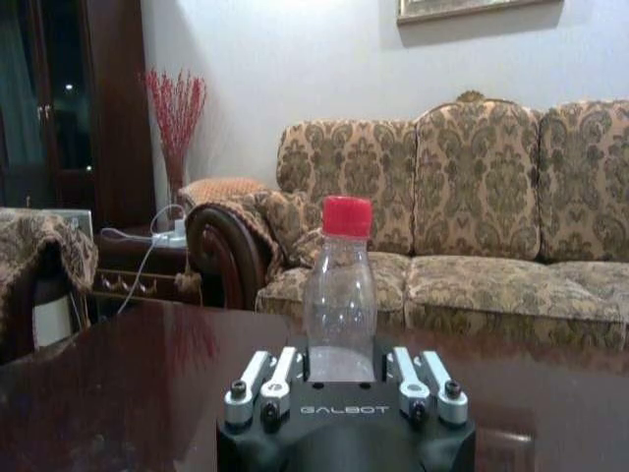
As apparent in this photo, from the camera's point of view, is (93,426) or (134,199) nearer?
(93,426)

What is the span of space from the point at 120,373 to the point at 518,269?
4.028 feet

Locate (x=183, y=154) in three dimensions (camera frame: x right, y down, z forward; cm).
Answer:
(-91.5, -44.9, 217.7)

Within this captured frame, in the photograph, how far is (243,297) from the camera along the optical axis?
1.239m

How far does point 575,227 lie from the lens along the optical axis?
4.358 feet

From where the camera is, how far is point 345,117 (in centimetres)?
196.6

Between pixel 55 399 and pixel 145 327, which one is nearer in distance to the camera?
pixel 55 399

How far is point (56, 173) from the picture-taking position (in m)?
2.178

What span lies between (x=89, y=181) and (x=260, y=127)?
1.171 m

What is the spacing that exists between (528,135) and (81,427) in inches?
67.26

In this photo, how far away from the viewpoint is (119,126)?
2.163 metres

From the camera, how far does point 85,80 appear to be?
2.027m

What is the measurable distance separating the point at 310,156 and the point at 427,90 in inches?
28.87

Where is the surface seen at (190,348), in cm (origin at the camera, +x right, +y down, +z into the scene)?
(-22.8, 14.3, 57.3)

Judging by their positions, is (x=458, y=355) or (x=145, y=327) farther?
(x=145, y=327)

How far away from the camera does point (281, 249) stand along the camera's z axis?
132.3 centimetres

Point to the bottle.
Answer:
(339, 296)

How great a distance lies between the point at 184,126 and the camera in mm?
2176
